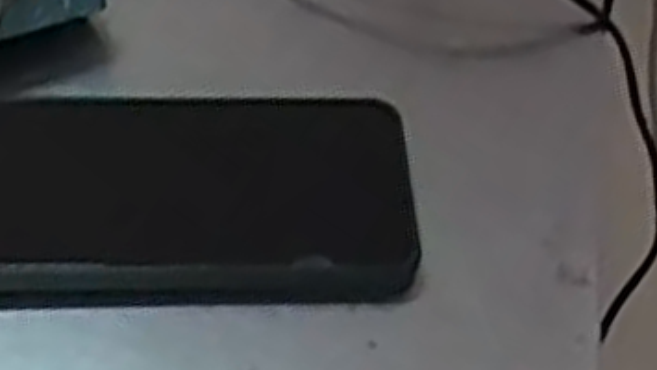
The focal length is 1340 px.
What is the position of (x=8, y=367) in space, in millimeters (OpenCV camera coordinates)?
(-101, 58, 418)

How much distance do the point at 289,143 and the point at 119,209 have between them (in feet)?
0.214

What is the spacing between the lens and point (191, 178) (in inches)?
18.51

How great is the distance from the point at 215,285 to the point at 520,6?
18.6 cm

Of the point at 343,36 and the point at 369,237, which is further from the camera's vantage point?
the point at 343,36

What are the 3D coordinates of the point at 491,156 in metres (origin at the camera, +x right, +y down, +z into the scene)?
(0.066, -0.012, 0.546)

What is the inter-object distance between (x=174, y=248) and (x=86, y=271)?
31mm

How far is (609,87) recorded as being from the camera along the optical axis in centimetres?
56.4

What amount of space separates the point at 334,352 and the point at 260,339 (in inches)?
0.96

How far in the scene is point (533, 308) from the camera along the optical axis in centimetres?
45.7

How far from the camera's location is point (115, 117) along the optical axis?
481 mm

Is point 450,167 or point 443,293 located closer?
point 443,293

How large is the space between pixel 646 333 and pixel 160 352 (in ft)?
3.348

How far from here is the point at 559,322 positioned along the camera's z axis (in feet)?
1.493

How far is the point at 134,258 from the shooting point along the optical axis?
17.88 inches

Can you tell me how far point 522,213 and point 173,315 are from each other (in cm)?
16.9

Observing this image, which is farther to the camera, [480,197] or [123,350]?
[480,197]

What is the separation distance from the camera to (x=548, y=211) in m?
0.544

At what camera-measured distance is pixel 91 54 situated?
1.740 feet

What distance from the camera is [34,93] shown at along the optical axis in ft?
1.603

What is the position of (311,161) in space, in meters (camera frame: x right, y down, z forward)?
(-0.006, -0.008, 0.473)
